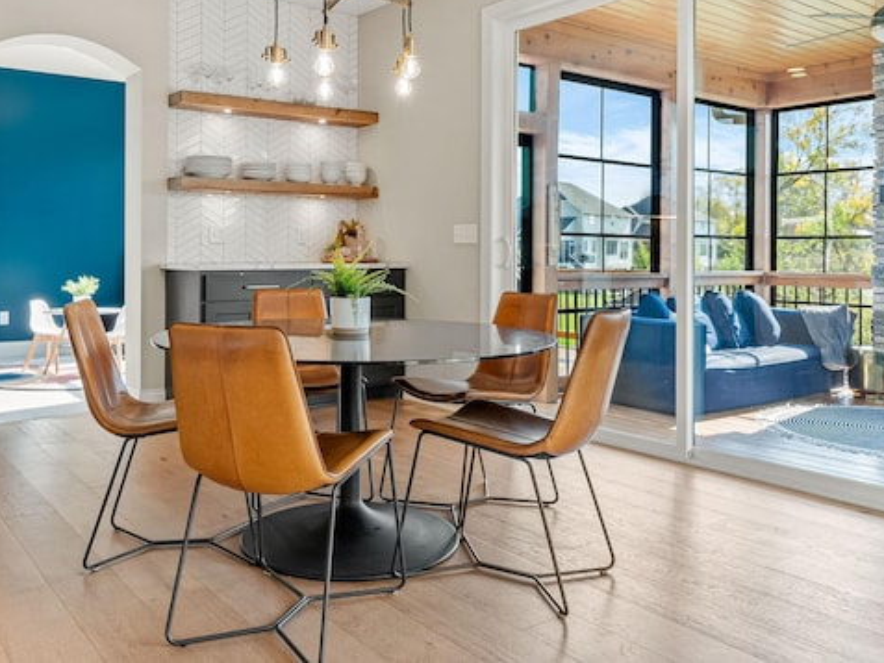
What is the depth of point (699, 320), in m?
3.88
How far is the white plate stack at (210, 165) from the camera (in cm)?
524.6
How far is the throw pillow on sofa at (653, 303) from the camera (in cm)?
410.5
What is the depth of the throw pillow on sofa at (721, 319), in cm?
382.6
